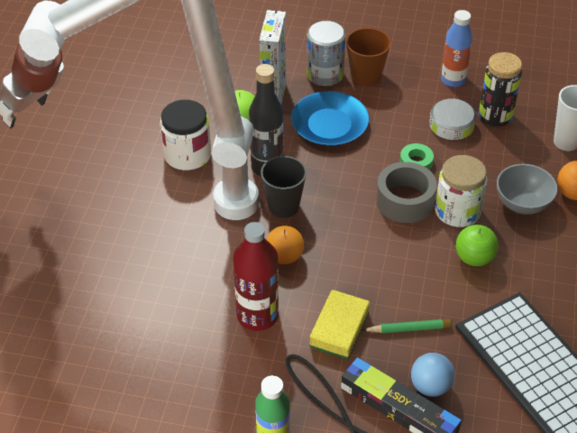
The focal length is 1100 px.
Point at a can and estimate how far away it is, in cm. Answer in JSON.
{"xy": [453, 119], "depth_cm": 205.8}
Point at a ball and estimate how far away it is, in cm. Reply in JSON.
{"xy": [433, 374], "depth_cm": 165.3}
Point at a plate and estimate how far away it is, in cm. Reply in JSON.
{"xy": [330, 117], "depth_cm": 210.7}
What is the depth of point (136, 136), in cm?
208.0
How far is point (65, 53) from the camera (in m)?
2.240
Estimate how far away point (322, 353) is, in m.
1.753
